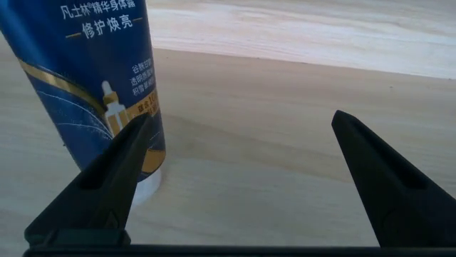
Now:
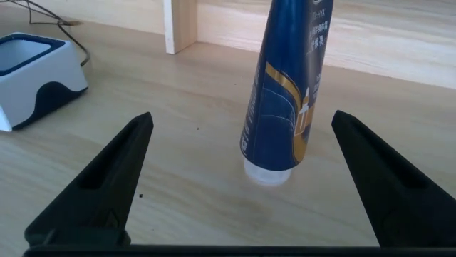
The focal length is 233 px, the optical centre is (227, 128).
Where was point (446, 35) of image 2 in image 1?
[345, 17]
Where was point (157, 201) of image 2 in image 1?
out of view
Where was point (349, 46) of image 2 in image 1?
[259, 35]
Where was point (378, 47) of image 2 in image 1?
[287, 34]
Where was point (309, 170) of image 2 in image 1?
[182, 178]
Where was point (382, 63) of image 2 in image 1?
[295, 50]
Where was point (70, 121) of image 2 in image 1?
out of view
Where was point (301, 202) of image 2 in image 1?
[157, 221]
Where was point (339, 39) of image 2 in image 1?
[248, 28]
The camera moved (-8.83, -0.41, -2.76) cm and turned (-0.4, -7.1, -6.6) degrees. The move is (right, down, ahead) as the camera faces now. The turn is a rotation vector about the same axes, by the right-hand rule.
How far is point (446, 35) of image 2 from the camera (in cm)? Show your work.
Same point in image 1: (345, 17)
Lens distortion: small
With the camera's turn undone = (345, 17) rotated by (0.4, 7.1, 6.6) degrees = (398, 23)
Shift in x = 398 − 446 = -48 px
Pixels from centre = 398 − 227 = 171 px
Depth = (focal length × move right − pixels from centre × move ahead) ÷ shift = (233 × (-8.83) − 171 × (-2.76)) ÷ (-48) = (-2057.39 − (-471.96)) ÷ (-48) = -1585.43 ÷ (-48) = 33.0 cm
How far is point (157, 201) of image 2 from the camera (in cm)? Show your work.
Same point in image 1: out of view, so can't triangulate
Depth by eye ≈ 16.9 cm
